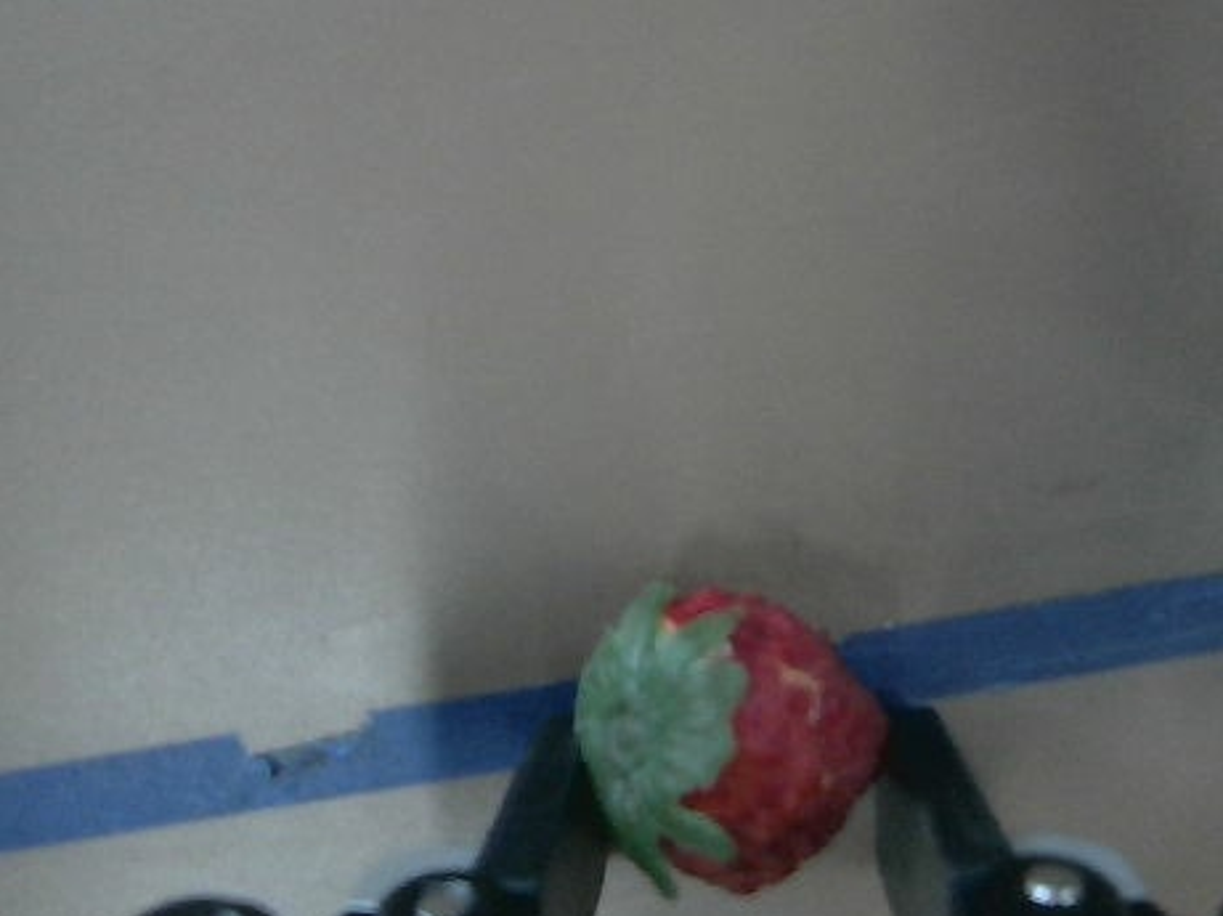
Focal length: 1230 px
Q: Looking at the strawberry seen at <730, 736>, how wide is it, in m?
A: About 0.032 meters.
